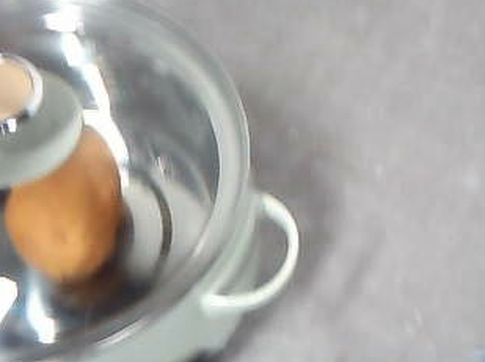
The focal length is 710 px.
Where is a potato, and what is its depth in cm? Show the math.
Position in the image: (65, 221)
Opposite edges: (21, 259), (118, 181)
Span in pixels = √((118 − 21)² + (259 − 181)²) = 124 px
Real span ≈ 7.0 cm
Depth = focal length × real span ÷ span in pixels = 710 × 7.0 ÷ 124 = 40.1 cm
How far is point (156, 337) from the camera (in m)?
0.360
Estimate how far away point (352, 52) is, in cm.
61.2
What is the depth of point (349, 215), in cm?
53.7
